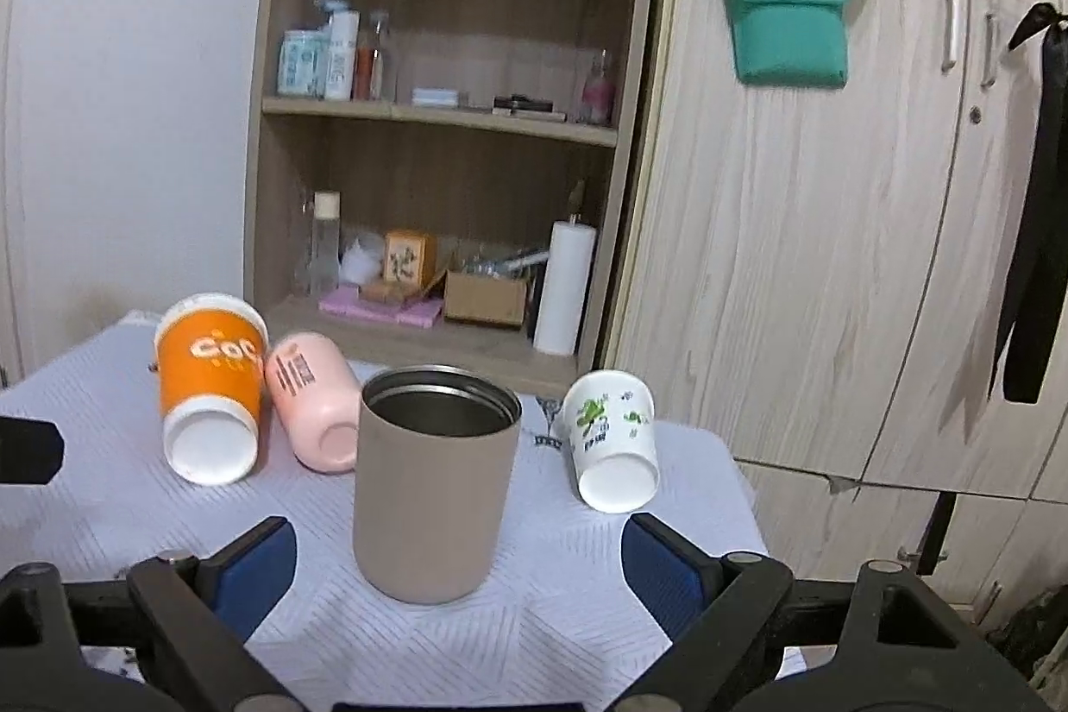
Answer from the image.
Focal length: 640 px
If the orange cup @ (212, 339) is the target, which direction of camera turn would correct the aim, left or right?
left
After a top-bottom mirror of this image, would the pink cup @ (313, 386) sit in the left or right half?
left
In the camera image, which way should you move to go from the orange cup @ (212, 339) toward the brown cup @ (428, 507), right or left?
right
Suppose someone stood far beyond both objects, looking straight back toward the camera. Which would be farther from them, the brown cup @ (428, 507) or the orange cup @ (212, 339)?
the brown cup
